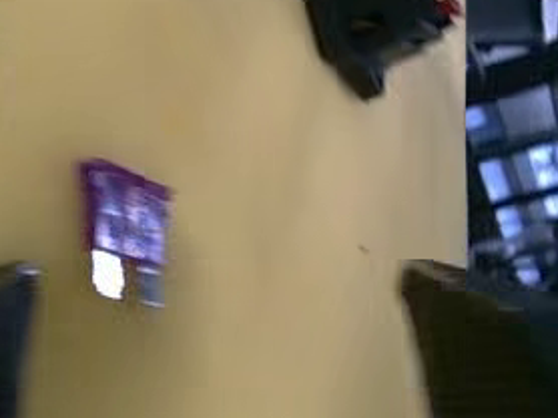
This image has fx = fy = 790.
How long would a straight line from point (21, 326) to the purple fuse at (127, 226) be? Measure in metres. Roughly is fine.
0.05 metres.
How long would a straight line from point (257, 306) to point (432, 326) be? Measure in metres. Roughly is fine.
0.07 metres.
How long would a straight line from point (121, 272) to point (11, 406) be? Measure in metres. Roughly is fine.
0.05 metres.
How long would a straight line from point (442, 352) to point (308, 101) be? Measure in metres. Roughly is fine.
0.15 metres.
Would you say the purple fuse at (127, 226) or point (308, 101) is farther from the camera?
Point (308, 101).
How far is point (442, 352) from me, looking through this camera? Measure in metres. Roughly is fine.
0.09 metres.
